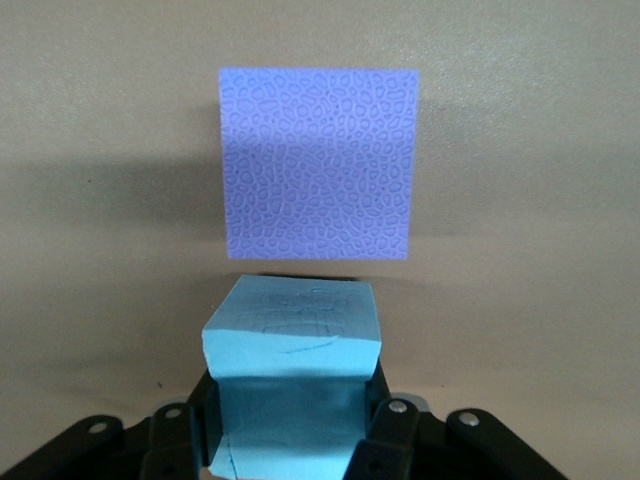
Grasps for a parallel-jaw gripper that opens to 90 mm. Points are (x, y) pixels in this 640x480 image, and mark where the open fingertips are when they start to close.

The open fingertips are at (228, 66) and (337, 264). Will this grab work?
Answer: Yes

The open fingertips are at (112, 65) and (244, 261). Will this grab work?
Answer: No

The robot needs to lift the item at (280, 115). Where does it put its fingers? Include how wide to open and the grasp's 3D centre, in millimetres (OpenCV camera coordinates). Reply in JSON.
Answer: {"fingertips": [[210, 164], [421, 165]], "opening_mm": 80, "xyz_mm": [-2, -29, 146]}

